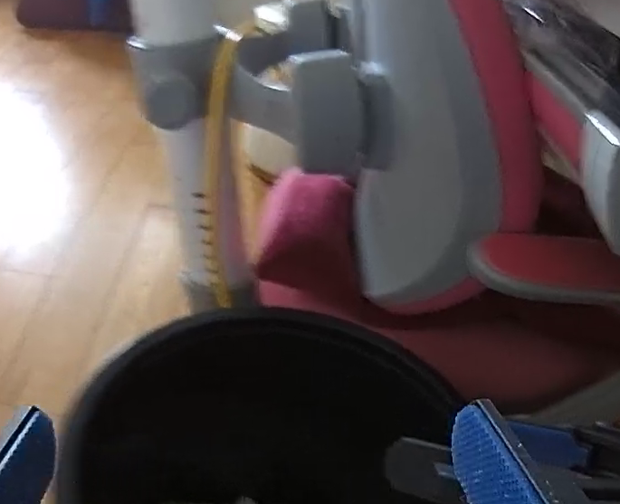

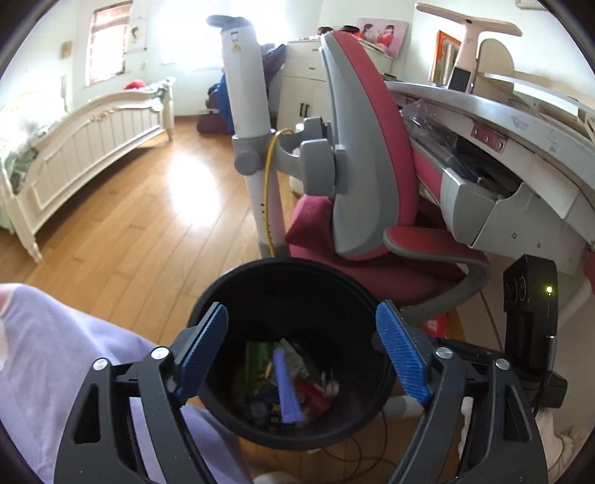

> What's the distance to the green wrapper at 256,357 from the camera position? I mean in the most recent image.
17.1 inches
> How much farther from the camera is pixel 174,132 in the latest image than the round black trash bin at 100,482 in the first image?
74.3 inches
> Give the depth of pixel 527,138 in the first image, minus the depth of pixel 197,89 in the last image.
-79.1 inches
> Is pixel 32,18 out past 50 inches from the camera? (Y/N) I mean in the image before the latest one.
Y
